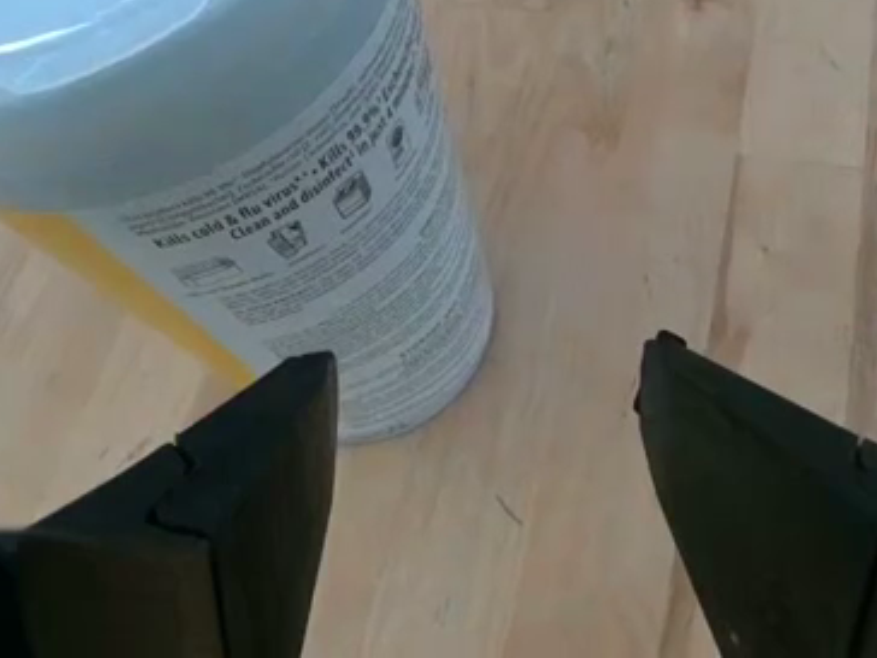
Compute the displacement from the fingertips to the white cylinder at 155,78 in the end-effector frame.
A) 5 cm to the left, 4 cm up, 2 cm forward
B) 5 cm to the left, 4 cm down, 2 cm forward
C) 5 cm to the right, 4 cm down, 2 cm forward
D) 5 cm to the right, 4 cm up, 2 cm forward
A) 5 cm to the left, 4 cm up, 2 cm forward
